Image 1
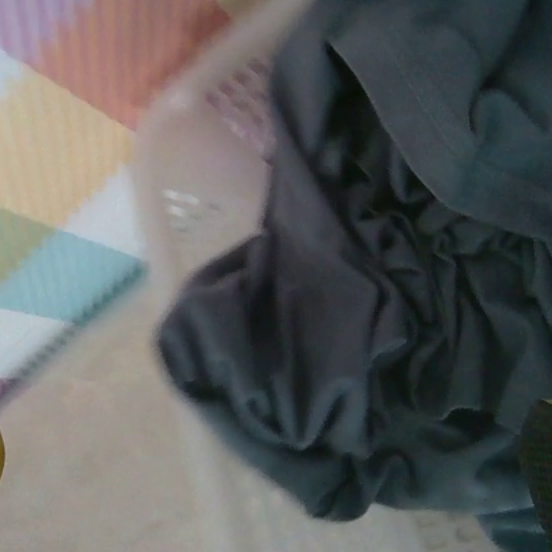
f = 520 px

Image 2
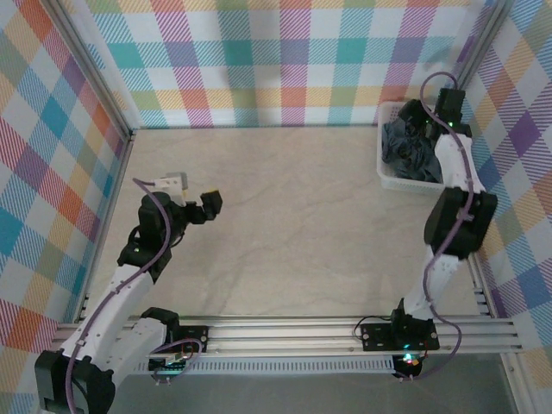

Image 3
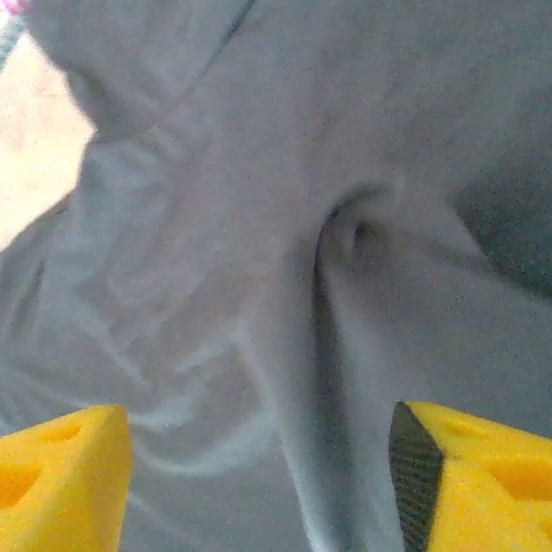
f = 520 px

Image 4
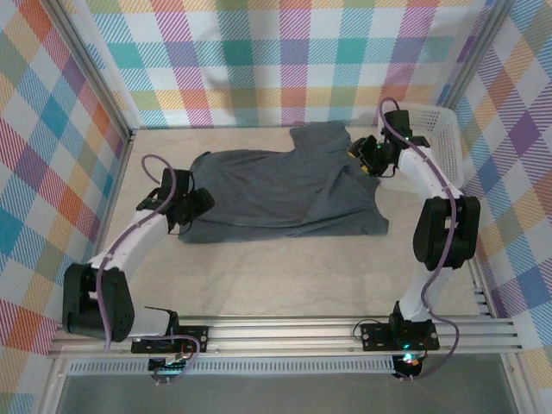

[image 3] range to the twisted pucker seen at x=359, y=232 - 23.6cm
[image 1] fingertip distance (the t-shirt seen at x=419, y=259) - 14.1cm
